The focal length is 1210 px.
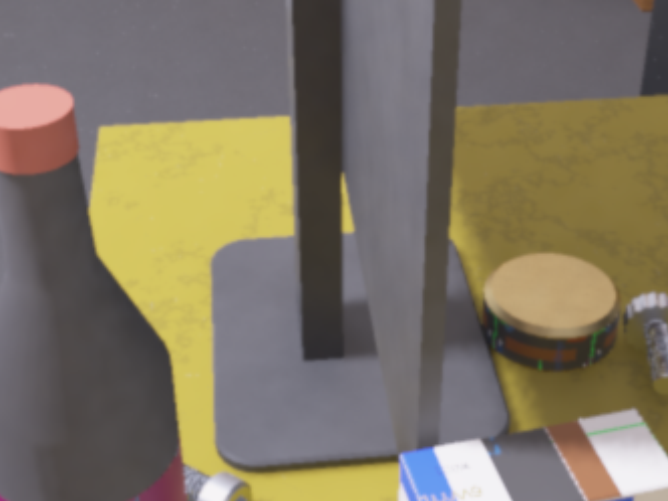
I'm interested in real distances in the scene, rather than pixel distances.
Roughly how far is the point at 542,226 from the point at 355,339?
19.5 cm

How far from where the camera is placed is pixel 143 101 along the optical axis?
243.0 centimetres

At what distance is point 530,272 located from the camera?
0.77m

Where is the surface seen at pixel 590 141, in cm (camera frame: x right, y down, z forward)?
(20.7, -8.8, 97.2)

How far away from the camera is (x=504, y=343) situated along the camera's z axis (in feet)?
2.44

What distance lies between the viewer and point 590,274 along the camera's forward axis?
766 mm

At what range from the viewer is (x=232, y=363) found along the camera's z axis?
73.8cm

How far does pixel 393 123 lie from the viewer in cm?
44.6

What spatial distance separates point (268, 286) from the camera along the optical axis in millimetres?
801

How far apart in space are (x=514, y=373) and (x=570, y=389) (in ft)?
0.12

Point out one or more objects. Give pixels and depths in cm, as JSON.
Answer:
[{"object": "bottle", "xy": [79, 431], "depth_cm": 43.3}, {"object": "bolt", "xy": [656, 337], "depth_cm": 72.9}, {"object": "monitor", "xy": [365, 129], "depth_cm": 54.6}, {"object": "can", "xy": [550, 312], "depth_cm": 73.4}]

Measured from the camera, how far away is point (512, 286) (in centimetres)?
75.6

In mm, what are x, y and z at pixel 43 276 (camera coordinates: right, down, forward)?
(-99, 9, 418)

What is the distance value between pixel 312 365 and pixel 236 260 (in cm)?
12.2
